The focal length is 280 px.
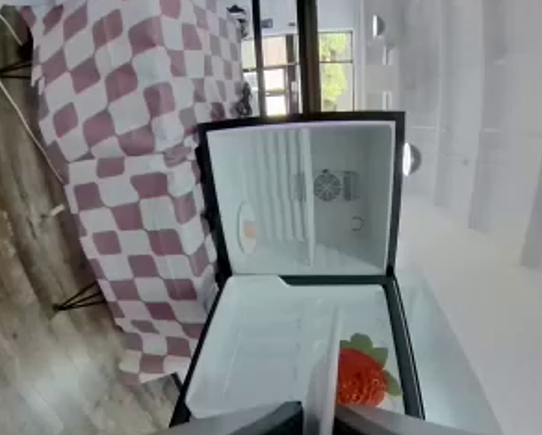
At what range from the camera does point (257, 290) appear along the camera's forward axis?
2.159ft

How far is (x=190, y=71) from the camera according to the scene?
0.658 metres

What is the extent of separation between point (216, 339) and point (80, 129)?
564 mm

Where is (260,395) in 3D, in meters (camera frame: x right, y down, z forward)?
(-0.027, 0.319, 0.446)

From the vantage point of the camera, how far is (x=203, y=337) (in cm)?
53.2

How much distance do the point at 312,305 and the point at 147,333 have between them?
0.525 meters

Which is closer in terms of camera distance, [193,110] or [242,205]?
[193,110]

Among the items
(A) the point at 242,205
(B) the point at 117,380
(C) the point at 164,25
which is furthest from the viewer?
(B) the point at 117,380

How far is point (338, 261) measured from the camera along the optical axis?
0.751 meters

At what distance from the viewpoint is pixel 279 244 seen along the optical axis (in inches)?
35.79

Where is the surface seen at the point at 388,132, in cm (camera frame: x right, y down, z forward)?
(25.6, -19.6, 59.1)

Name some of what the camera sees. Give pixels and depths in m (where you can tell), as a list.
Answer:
- strawberry (362,376)
- open fridge (305,199): 0.865 m

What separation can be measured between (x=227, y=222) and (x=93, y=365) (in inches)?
40.52

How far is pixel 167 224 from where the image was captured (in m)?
0.629

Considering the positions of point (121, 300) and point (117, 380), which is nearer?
point (121, 300)

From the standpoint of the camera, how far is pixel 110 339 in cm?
123.0

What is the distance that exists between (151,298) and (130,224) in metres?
0.208

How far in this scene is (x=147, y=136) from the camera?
22.75 inches
